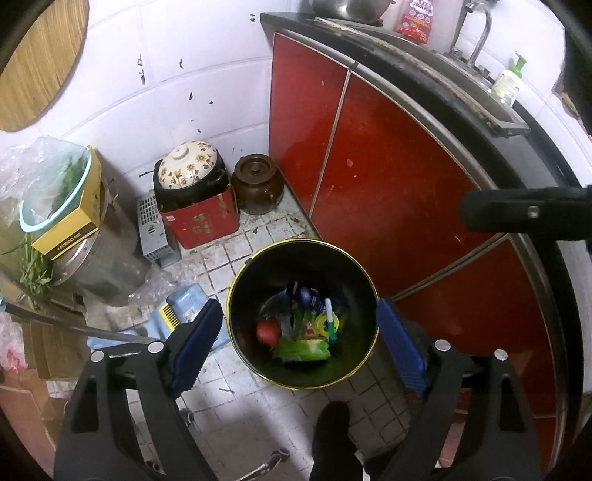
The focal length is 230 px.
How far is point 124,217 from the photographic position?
64.7 cm

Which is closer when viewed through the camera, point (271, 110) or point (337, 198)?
point (337, 198)

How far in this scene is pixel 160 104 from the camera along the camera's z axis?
21.39 inches

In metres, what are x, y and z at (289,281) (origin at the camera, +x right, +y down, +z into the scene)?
(-0.016, 0.090, 0.497)

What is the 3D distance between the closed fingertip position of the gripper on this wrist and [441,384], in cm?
9.3

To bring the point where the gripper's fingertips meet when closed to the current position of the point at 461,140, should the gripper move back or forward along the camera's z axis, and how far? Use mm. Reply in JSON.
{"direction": "forward", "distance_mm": 68}

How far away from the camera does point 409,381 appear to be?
0.067 metres

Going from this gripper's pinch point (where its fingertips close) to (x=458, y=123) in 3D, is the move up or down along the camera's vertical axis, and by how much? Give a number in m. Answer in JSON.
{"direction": "up", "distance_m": 0.171}

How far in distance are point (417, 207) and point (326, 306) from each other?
0.285 m

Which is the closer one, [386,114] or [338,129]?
[386,114]

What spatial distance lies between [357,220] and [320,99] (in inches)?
12.49

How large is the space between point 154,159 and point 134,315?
0.622 meters

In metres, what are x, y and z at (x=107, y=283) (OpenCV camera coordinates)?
(-0.683, 0.156, 0.600)

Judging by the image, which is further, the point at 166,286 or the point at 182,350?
the point at 166,286

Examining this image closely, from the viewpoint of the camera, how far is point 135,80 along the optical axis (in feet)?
1.374

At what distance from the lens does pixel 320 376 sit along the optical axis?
1.128ft

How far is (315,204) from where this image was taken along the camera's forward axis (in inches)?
29.40

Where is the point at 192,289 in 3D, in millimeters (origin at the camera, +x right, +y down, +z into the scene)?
(-389, 187, 776)

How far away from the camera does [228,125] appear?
763 mm

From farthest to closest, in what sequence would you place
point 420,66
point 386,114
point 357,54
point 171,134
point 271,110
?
1. point 271,110
2. point 171,134
3. point 386,114
4. point 357,54
5. point 420,66

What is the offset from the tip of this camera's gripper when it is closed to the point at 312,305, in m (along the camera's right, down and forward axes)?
(0.034, 0.113, 0.367)

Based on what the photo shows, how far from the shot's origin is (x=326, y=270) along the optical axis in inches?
17.44

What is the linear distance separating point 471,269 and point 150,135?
95.1 centimetres

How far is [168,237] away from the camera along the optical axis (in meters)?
0.750

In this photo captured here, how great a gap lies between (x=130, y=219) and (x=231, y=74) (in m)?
0.643

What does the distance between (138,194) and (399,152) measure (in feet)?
3.147

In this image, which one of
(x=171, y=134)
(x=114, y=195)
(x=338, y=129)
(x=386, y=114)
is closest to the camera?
(x=386, y=114)
